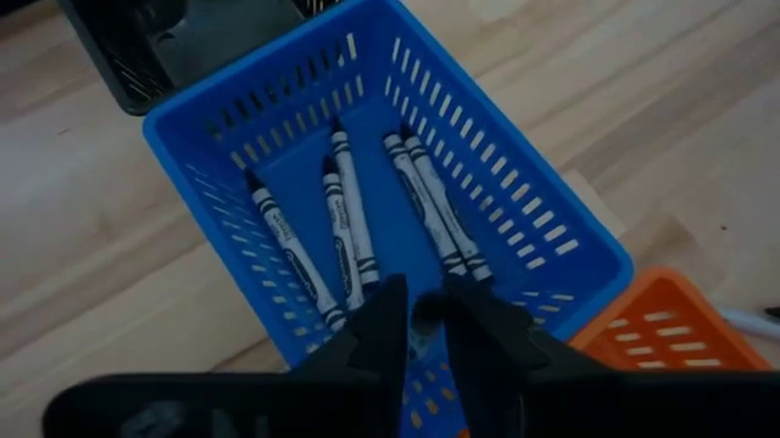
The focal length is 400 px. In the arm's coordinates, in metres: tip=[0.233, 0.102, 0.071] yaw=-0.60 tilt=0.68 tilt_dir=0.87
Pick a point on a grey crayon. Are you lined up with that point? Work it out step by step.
Grey crayon: pixel (478, 267)
Where the gripper would land if lowered vertically: (402, 317)
Offset right in the image ≈ 0.034 m
Offset up in the image ≈ 0.021 m
Image right, in the arm's axes = (cos(yaw), sin(yaw)) = (cos(-0.60), sin(-0.60)) = (0.825, -0.565)
Image up, in the arm's axes = (-sin(yaw), cos(yaw)) = (0.565, 0.825)
Move = offset right × image right + offset up × image up = 0.034 × (0.825, -0.565) + 0.021 × (0.565, 0.825) = (0.040, -0.002) m
Target = tip + move = (0.233, 0.102) + (0.040, -0.002) = (0.273, 0.100) m
Length of the move = √(0.040² + (-0.002)²) = 0.040 m
Lined up (within 0.02 m)? 0.040 ≥ 0.02, so no
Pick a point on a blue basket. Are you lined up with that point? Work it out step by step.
Blue basket: pixel (358, 67)
Where the gripper would land if lowered vertically: (402, 317)
Offset right in the image ≈ -0.022 m
Offset up in the image ≈ 0.114 m
Image right, in the arm's axes = (cos(yaw), sin(yaw)) = (cos(-0.60), sin(-0.60)) = (0.825, -0.565)
Image up, in the arm's axes = (-sin(yaw), cos(yaw)) = (0.565, 0.825)
Move = offset right × image right + offset up × image up = -0.022 × (0.825, -0.565) + 0.114 × (0.565, 0.825) = (0.046, 0.106) m
Target = tip + move = (0.233, 0.102) + (0.046, 0.106) = (0.279, 0.208) m
Length of the move = √(0.046² + 0.106²) = 0.116 m
Lined up (within 0.02 m)? 0.116 ≥ 0.02, so no
